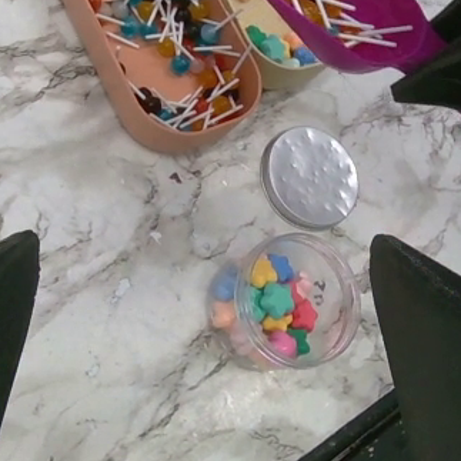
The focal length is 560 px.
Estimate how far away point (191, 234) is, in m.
0.39
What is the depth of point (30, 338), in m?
0.33
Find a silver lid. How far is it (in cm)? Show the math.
Position in the image: (307, 169)
Edge pixels: (271, 140), (346, 215)
Span in the image = sqrt((346 - 271)^2 + (215 - 140)^2) = 106 px
Physical span ≈ 8.3 cm
Distance = focal length * physical span / span in the image = 560 * 8.3 / 106 = 43.8 cm
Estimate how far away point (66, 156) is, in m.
0.38
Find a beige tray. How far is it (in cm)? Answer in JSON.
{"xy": [257, 13], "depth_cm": 47.9}
